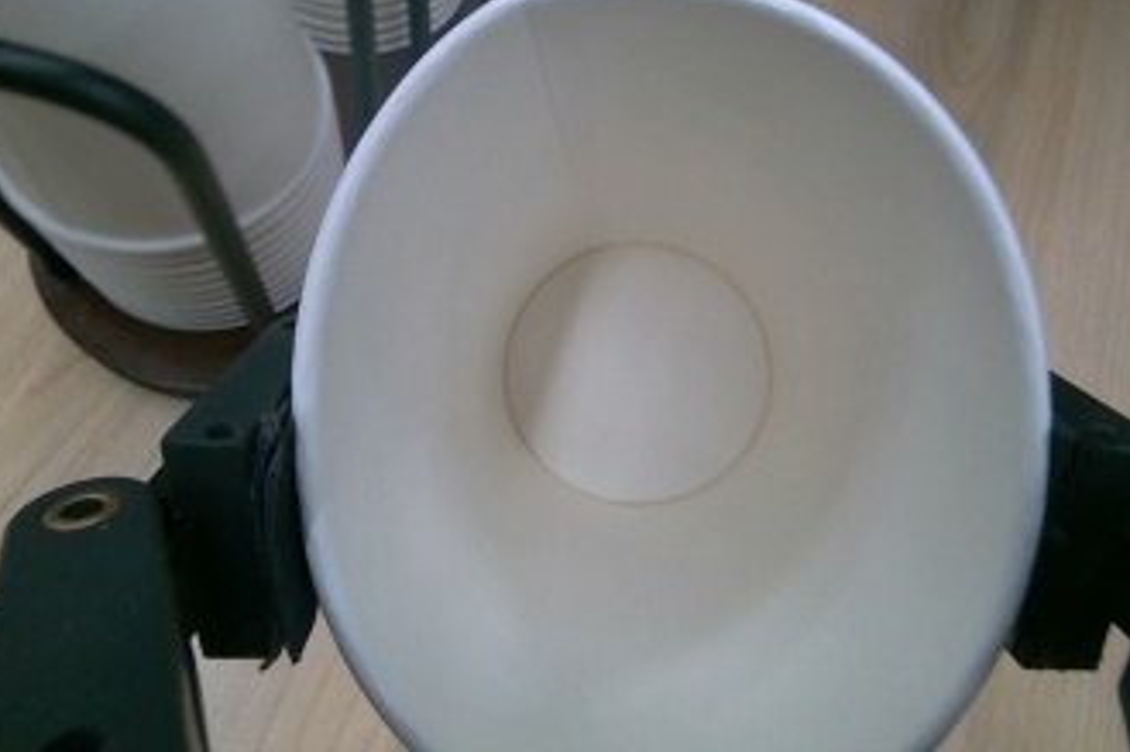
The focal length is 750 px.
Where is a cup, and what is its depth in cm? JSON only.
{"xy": [654, 355], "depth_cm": 13.1}
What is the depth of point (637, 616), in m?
0.094
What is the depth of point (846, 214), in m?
0.087
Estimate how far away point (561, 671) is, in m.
0.085
